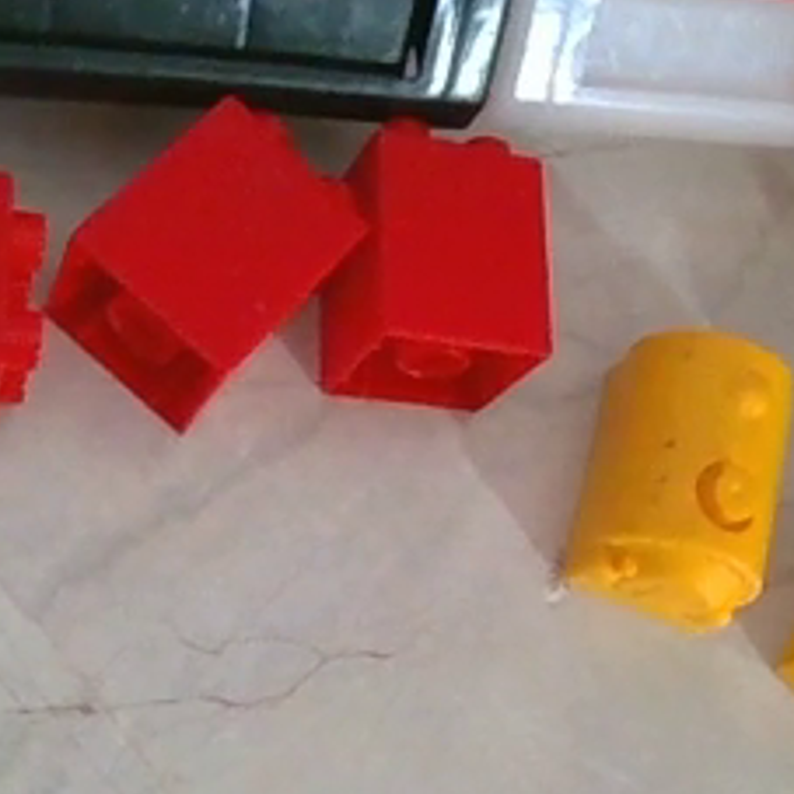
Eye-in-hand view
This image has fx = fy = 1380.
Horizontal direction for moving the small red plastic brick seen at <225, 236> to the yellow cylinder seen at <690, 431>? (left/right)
right
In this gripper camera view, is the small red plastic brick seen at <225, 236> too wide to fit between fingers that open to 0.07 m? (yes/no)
no
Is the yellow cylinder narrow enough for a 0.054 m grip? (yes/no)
yes
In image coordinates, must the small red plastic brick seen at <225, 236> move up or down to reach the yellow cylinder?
down
